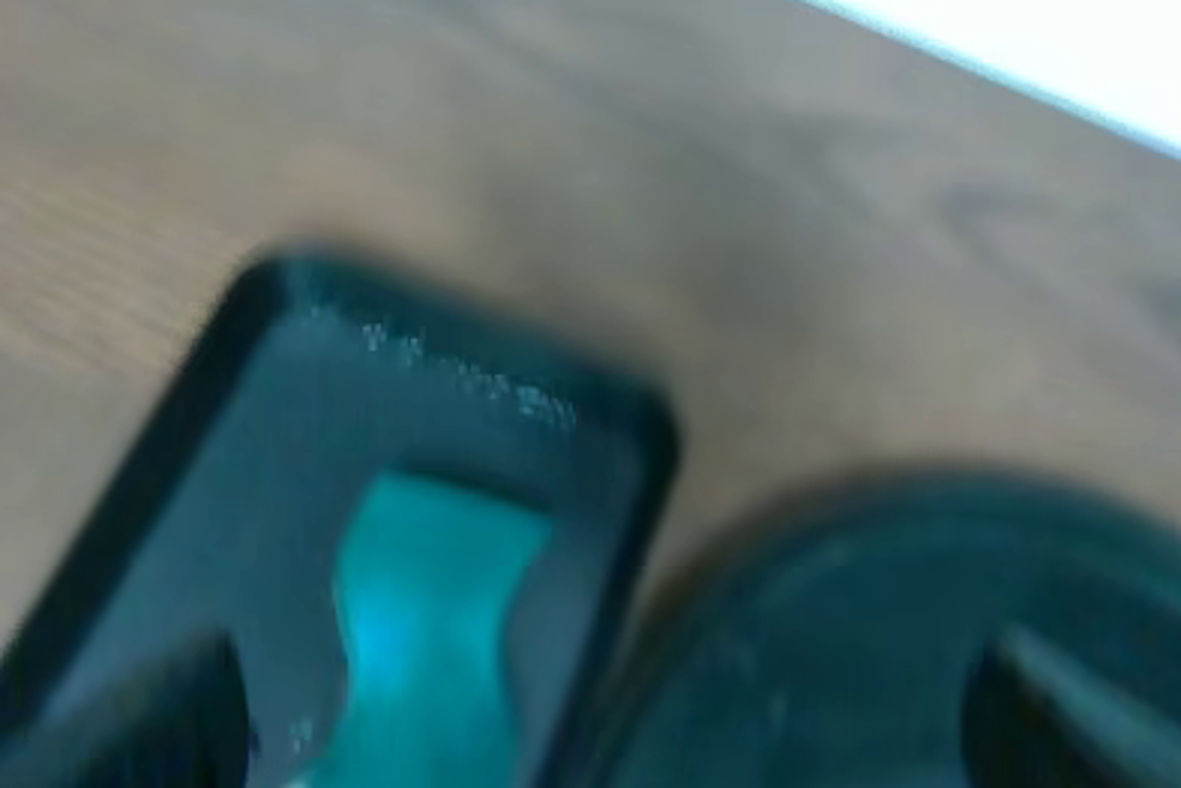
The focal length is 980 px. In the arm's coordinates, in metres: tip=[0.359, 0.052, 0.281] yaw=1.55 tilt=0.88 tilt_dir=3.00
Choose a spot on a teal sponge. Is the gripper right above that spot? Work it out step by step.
Teal sponge: at (427, 645)
Spot straight below the gripper: (480, 744)
Offset right in the picture ≈ -0.021 m
Offset up in the picture ≈ 0.033 m
Picture right, in the arm's axes = (cos(yaw), sin(yaw)) = (cos(1.55), sin(1.55)) = (0.021, 1.000)
Picture up, in the arm's axes = (-sin(yaw), cos(yaw)) = (-1.000, 0.021)
Move = offset right · picture right + offset up · picture up = -0.021 · (0.021, 1.000) + 0.033 · (-1.000, 0.021) = (-0.033, -0.020) m
New position = tip + move = (0.359, 0.052) + (-0.033, -0.020) = (0.326, 0.032) m
Distance to move = √((-0.033)² + (-0.020)²) = 0.039 m
Lined up (within 0.02 m)? 0.039 ≥ 0.02, so no
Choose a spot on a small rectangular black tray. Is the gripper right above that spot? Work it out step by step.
Small rectangular black tray: at (289, 355)
Spot straight below the gripper: (480, 744)
Offset right in the picture ≈ -0.087 m
Offset up in the picture ≈ 0.150 m
Picture right, in the arm's axes = (cos(yaw), sin(yaw)) = (cos(1.55), sin(1.55)) = (0.021, 1.000)
Picture up, in the arm's axes = (-sin(yaw), cos(yaw)) = (-1.000, 0.021)
Move = offset right · picture right + offset up · picture up = -0.087 · (0.021, 1.000) + 0.150 · (-1.000, 0.021) = (-0.152, -0.084) m
New position = tip + move = (0.359, 0.052) + (-0.152, -0.084) = (0.207, -0.032) m
Distance to move = √((-0.152)² + (-0.084)²) = 0.174 m
Lined up (within 0.02 m)? 0.174 ≥ 0.02, so no
